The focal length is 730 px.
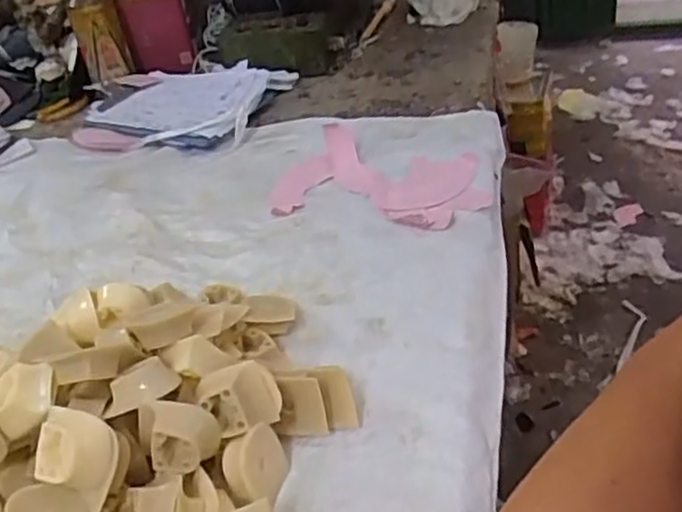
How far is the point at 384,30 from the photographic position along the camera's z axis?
106.9 cm

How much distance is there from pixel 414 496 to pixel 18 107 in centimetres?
83.9

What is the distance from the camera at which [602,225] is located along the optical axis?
176.7 centimetres

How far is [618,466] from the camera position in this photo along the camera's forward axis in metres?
0.305

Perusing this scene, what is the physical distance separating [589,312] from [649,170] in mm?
603

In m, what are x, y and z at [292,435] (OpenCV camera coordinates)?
(-0.032, 0.117, 0.489)

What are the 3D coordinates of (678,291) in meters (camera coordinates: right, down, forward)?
(0.705, 0.071, 1.561)

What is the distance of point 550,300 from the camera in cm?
156.8

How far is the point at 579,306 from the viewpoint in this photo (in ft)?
5.113

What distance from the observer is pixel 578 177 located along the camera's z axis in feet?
6.359

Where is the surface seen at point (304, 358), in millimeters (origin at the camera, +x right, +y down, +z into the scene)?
(-28, 75, 547)

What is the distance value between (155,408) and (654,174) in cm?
178.0

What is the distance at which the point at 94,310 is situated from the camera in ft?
1.743

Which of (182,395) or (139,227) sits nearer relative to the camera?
(182,395)

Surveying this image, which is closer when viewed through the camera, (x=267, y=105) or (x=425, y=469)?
(x=425, y=469)

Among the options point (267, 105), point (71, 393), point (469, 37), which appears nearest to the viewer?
point (71, 393)

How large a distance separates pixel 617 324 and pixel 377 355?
109.7 centimetres

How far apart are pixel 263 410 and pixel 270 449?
0.026m

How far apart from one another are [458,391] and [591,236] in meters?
1.330

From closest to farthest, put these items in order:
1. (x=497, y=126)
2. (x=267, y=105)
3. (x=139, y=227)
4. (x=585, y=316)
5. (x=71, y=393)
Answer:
(x=71, y=393), (x=139, y=227), (x=497, y=126), (x=267, y=105), (x=585, y=316)

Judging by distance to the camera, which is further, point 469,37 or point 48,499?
point 469,37

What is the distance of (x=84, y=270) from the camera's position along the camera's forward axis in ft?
2.186

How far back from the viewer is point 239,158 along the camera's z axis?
0.805m
